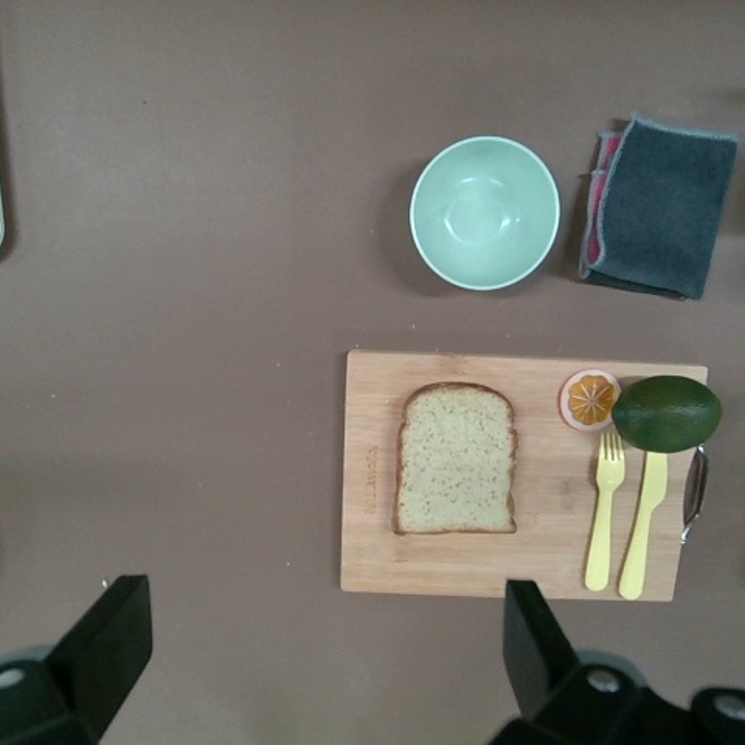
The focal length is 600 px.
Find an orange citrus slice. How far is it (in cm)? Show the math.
Pixel: (589, 396)
Opposite edges: (577, 429), (597, 370)
Span in pixels = √((597 − 577)² + (429 − 370)²) = 62 px
Real span ≈ 5.7 cm
Distance from the camera = focal length × real span / span in pixels = 600 × 5.7 / 62 = 55.2 cm
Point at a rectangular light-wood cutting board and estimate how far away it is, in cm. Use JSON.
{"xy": [557, 457], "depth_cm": 56.2}
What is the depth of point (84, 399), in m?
0.571
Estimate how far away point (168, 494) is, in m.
0.587
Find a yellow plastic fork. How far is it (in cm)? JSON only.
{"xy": [612, 453], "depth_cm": 55.3}
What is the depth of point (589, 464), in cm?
56.3
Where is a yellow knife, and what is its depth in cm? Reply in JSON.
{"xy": [654, 481], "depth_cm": 56.2}
